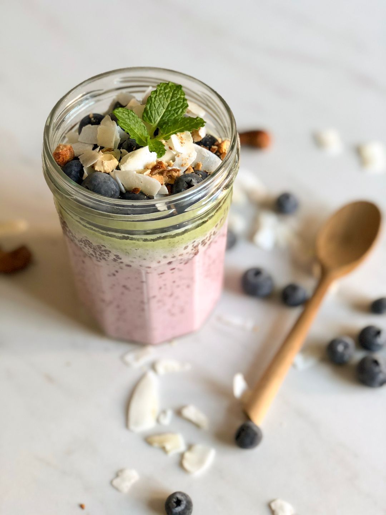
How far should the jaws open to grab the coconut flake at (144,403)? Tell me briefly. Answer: The coconut flake at (144,403) is roughly 1.3 centimetres across.
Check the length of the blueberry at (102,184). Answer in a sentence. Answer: At full length, the blueberry at (102,184) measures close to 1.5 centimetres.
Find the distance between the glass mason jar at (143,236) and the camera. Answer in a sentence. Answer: The depth at the glass mason jar at (143,236) is 35.8 centimetres.
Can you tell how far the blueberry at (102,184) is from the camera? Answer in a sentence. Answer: Relative to the camera, the blueberry at (102,184) sits at a depth of 35.4 centimetres.
